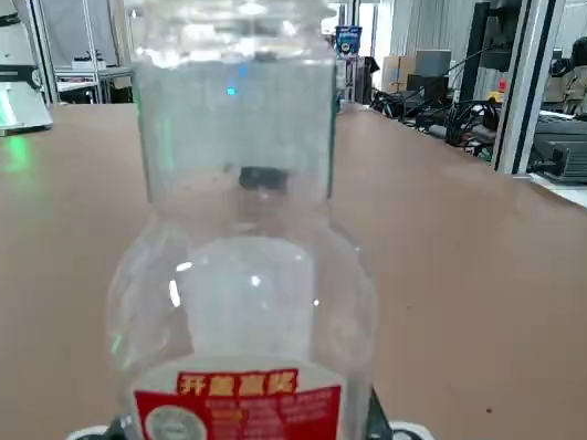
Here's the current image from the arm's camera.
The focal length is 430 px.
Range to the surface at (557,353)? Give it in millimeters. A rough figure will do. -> Around 276 millimeters.
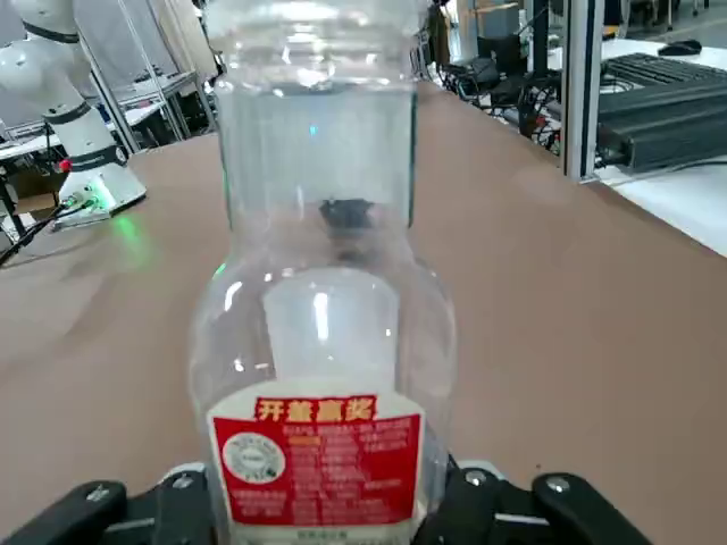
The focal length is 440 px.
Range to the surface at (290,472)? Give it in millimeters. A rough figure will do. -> Around 100 millimeters.
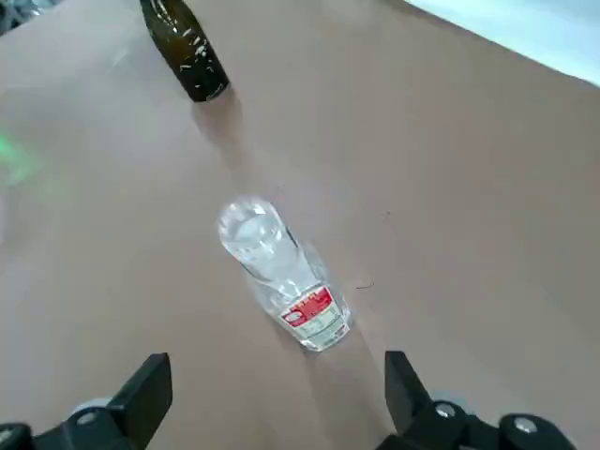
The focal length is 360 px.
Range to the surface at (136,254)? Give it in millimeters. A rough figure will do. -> Around 524 millimeters.
